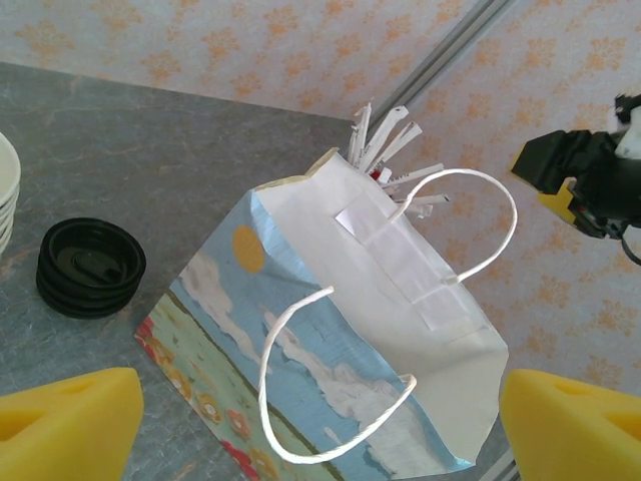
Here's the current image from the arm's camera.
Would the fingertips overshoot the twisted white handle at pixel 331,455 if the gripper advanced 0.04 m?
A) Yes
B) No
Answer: B)
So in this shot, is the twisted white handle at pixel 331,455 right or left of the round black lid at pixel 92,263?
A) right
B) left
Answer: A)
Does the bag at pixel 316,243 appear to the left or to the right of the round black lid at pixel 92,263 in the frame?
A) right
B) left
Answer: A)
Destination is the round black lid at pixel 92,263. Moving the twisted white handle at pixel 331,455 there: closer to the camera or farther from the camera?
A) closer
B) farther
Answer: B)
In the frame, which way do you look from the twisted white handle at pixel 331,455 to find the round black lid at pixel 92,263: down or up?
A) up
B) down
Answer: A)
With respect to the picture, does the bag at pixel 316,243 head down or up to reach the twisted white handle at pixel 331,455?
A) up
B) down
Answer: B)
